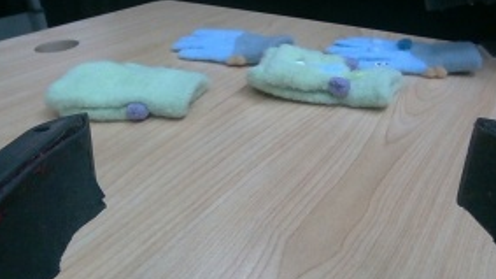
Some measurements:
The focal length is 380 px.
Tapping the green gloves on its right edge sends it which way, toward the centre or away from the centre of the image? away from the centre
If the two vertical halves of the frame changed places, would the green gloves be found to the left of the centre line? no
